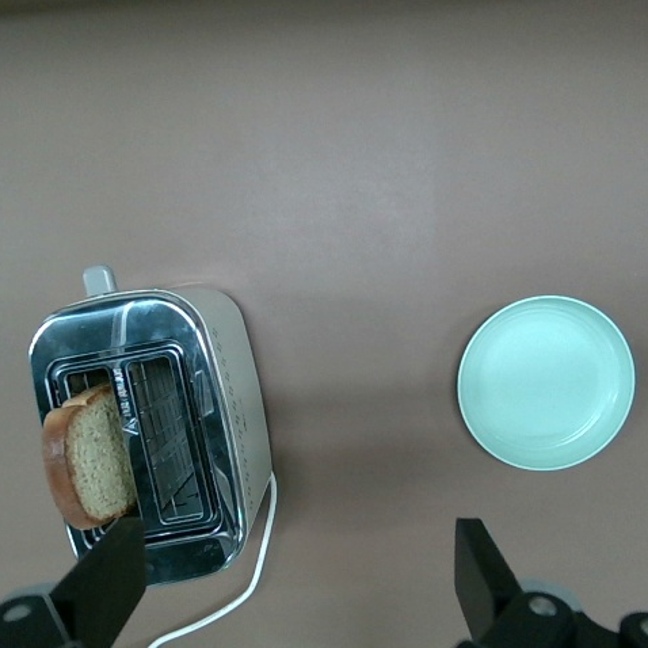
Q1. So which one is bigger in real life, the bread slice or the pale mint plate at pixel (545, 377)?
A: the pale mint plate B: the bread slice
A1. A: the pale mint plate

Q2. Down or up in the picture: which way must the bread slice go to end up at the toaster?
A: down B: up
A2. B: up

Q3. To get to the bread slice, must the pale mint plate at pixel (545, 377) move right or left in the picture?
A: right B: left
A3. B: left

Q4. How does the pale mint plate at pixel (545, 377) compare with the bread slice in distance from the camera? Choose farther or closer.
A: closer B: farther
A4. B: farther

